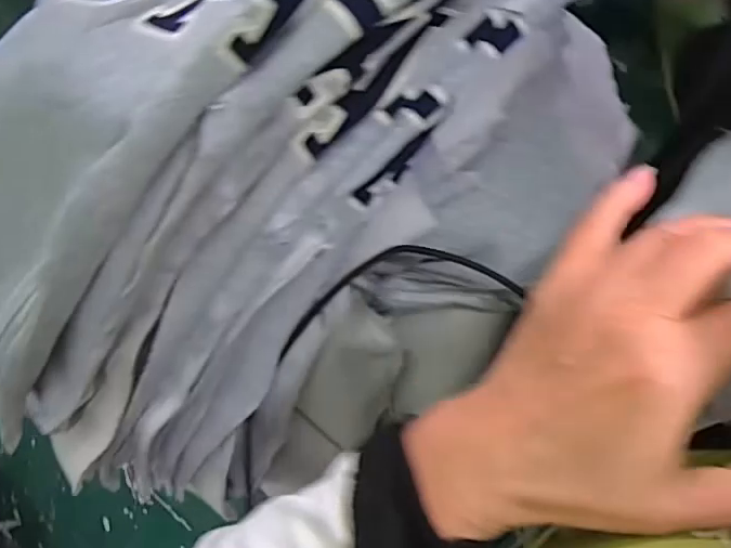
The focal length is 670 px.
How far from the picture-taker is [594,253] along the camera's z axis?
232 mm

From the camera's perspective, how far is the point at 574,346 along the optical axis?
21.1cm

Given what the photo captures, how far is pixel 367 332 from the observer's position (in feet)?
1.47

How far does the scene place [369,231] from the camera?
0.42 meters

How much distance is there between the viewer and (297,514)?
0.26 metres

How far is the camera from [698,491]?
0.591 feet

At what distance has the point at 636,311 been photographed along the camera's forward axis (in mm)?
203

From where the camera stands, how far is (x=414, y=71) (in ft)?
1.10

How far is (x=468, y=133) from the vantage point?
430 millimetres
